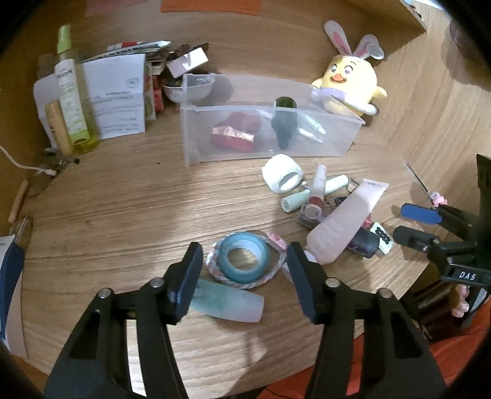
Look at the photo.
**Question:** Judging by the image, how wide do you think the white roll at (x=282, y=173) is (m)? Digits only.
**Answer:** 0.038

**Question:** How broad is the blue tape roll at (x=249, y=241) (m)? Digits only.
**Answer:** 0.041

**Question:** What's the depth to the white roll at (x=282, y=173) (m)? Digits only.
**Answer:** 0.185

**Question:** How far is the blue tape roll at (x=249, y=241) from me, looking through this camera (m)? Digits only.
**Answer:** 0.156

